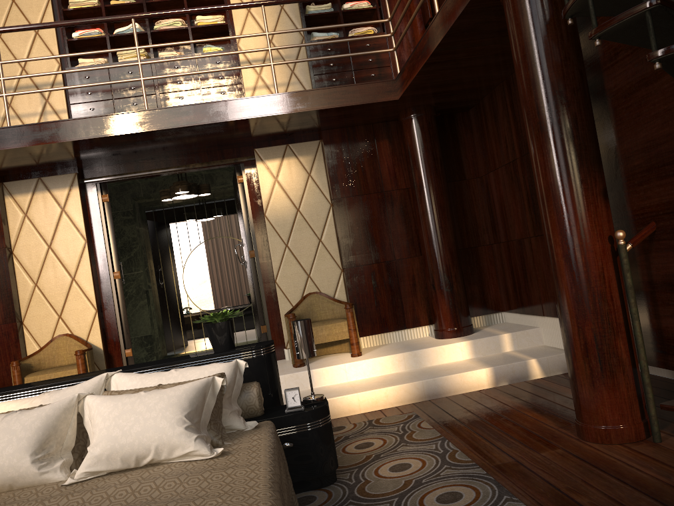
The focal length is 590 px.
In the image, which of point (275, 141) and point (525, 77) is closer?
point (525, 77)

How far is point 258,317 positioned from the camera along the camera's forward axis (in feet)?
17.3

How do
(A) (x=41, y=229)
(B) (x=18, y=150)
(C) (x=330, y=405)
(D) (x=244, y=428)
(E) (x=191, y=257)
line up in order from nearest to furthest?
1. (D) (x=244, y=428)
2. (C) (x=330, y=405)
3. (B) (x=18, y=150)
4. (A) (x=41, y=229)
5. (E) (x=191, y=257)

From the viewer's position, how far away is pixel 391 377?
4302 millimetres

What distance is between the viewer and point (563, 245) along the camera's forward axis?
2.71m

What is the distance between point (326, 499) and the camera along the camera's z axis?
8.28 ft

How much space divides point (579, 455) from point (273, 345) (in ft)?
4.90

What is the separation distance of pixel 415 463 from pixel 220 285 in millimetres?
4555

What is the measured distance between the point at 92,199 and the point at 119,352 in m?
1.33

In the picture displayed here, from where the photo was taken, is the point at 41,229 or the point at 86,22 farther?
the point at 41,229

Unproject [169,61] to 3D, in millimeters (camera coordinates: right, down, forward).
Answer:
(-1254, -1436, 4418)

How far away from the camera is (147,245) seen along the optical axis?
22.5ft

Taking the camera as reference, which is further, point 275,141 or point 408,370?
point 275,141

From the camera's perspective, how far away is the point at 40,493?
6.51ft

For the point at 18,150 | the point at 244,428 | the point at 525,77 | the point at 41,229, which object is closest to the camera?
the point at 244,428

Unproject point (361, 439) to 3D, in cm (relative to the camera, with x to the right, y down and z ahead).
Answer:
(14, 105, 334)

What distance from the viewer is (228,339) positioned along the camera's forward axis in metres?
2.94

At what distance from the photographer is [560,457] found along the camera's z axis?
102 inches

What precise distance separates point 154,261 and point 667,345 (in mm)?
5561

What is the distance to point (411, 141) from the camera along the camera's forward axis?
4.91 m

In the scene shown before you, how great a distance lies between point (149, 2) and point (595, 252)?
14.6ft

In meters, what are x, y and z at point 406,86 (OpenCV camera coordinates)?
(0.51, -1.22, 4.33)

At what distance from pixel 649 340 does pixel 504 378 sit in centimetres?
142
